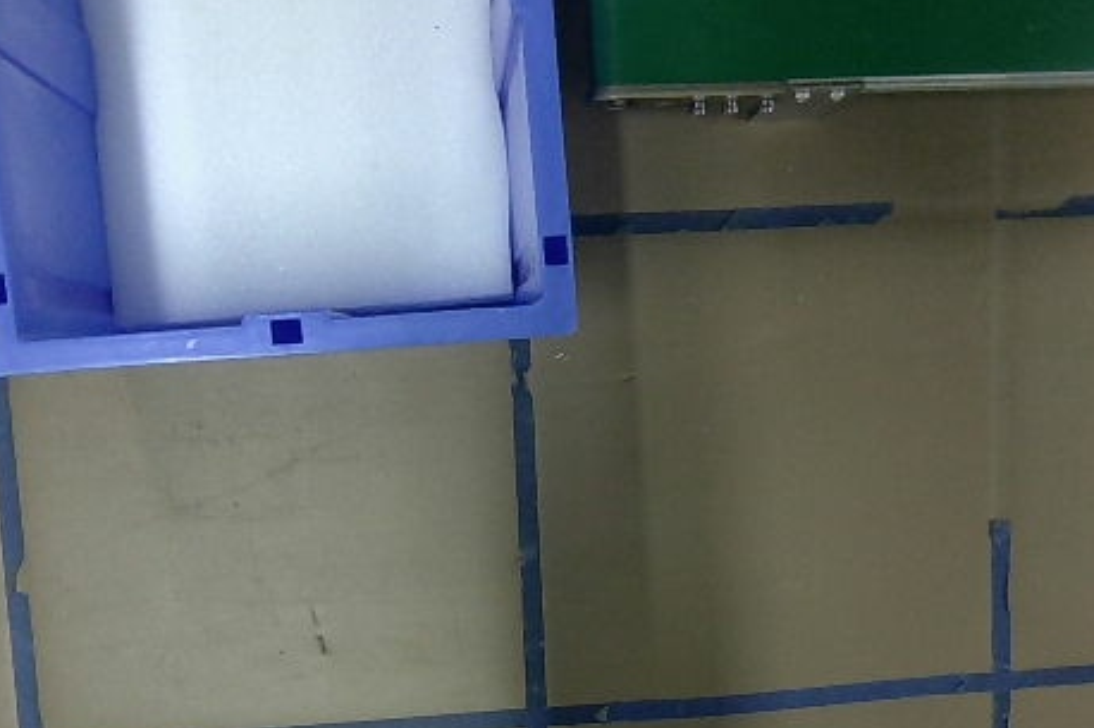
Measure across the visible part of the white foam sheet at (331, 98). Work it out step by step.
Physical span ≈ 16.6 cm
Opposite edges: (98, 116), (494, 87)
Span in the image = √((494 - 98)² + (116 - 87)²) = 397 px
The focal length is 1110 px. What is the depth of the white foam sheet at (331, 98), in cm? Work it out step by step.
Depth = focal length × physical span / span in the image = 1110 × 16.6 / 397 = 46.4 cm
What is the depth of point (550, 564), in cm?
53.3
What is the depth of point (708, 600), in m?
0.542
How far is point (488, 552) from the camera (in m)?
0.530
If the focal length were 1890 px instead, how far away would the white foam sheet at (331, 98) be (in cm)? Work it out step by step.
Depth = focal length × physical span / span in the image = 1890 × 16.6 / 397 = 79.0 cm
